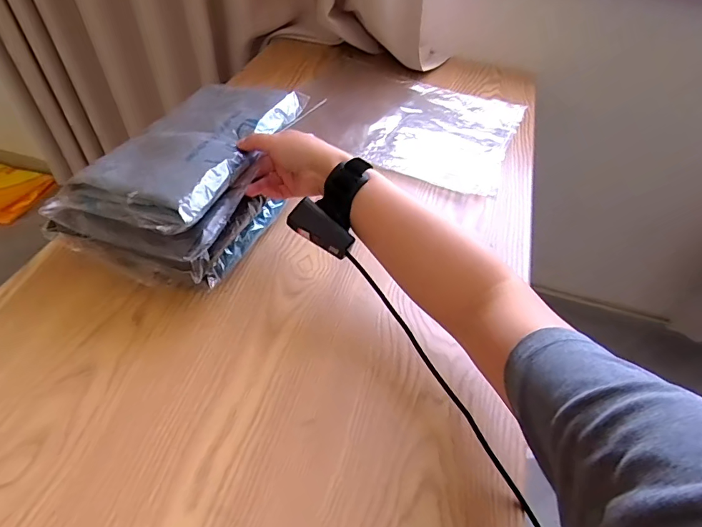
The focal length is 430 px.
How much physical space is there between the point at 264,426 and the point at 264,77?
691 millimetres

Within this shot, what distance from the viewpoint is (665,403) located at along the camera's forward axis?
22.5 centimetres

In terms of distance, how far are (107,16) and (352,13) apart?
1.884ft

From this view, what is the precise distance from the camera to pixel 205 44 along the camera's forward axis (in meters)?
0.990

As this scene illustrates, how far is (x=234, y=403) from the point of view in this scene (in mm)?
423

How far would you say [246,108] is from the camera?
1.714 feet

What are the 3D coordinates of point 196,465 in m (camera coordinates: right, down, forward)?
(-0.135, 0.176, 0.385)

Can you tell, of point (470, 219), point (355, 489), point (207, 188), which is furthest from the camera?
point (470, 219)

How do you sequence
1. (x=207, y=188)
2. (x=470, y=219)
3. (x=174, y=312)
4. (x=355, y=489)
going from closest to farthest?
(x=355, y=489), (x=207, y=188), (x=174, y=312), (x=470, y=219)

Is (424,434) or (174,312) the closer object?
(424,434)

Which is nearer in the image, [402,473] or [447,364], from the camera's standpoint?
[402,473]

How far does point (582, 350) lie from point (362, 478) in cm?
21.8

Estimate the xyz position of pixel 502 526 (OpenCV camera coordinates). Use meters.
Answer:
(0.128, 0.222, 0.369)

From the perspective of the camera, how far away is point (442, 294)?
1.276 ft

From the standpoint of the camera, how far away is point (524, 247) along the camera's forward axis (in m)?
0.583

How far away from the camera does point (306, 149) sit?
44.6cm

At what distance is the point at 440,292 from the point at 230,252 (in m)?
0.247

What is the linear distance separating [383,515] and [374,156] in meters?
0.507

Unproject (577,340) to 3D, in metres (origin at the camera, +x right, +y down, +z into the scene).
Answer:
(0.157, 0.053, 0.298)

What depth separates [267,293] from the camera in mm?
504

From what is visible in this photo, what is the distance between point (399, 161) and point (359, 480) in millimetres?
505

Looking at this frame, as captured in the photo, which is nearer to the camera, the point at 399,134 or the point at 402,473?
the point at 402,473

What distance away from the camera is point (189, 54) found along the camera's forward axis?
100.6cm
